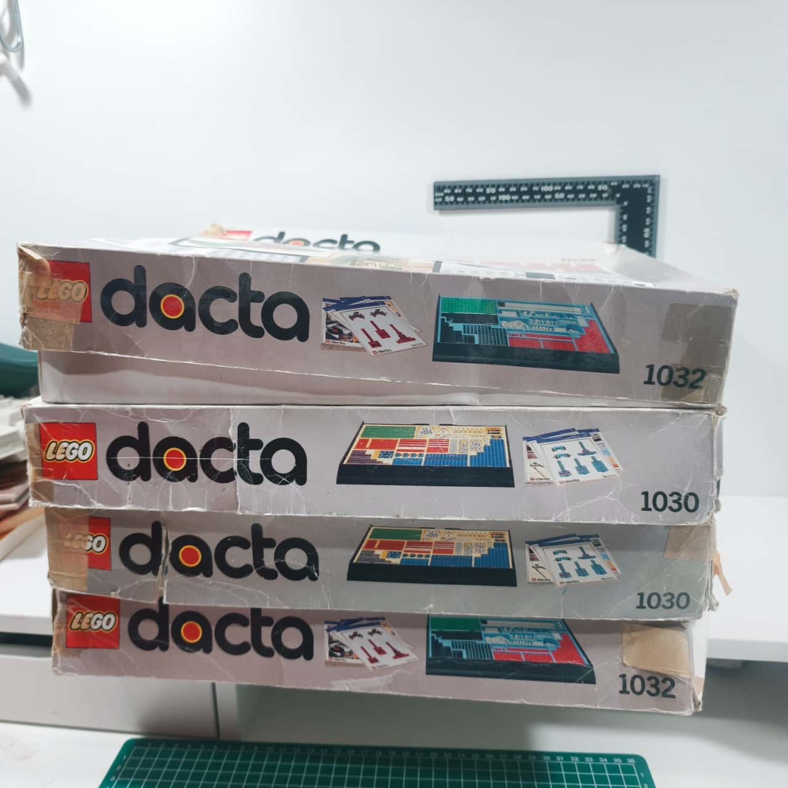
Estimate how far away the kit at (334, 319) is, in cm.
50.5
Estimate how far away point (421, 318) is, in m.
0.464
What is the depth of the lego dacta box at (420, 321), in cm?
50.5
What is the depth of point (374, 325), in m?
0.464
